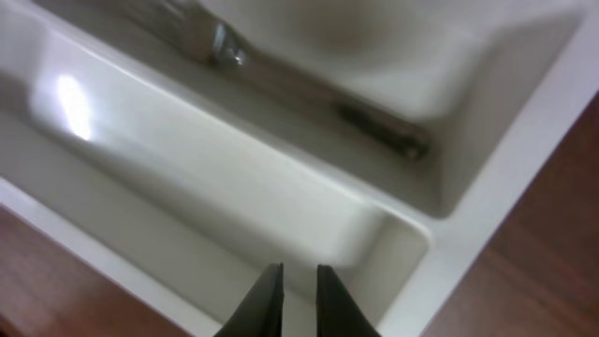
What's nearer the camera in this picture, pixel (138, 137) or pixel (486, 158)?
pixel (486, 158)

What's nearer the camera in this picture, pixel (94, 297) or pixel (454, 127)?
pixel (454, 127)

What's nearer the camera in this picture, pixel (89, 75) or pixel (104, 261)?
pixel (104, 261)

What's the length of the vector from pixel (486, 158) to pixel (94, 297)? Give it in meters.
0.291

